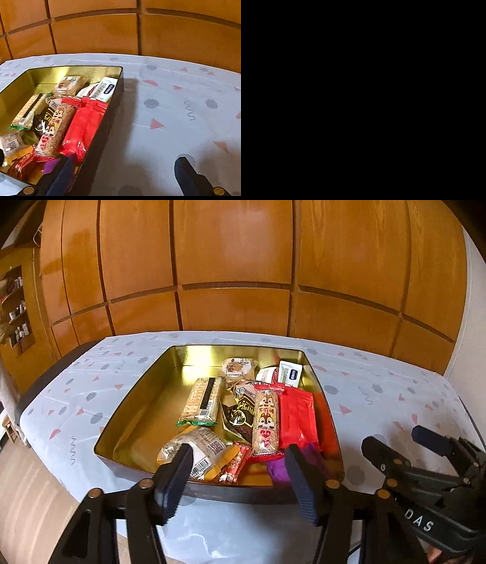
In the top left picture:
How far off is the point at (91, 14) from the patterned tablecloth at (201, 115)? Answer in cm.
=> approx 49.4 cm
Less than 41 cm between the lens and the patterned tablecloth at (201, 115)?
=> yes
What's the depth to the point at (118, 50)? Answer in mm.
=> It's 574 mm away.
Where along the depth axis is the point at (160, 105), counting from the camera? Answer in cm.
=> Maybe 31.2 cm.
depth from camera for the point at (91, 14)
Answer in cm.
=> I'd say 51.9 cm.
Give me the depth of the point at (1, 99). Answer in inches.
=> I'd estimate 11.9 in.
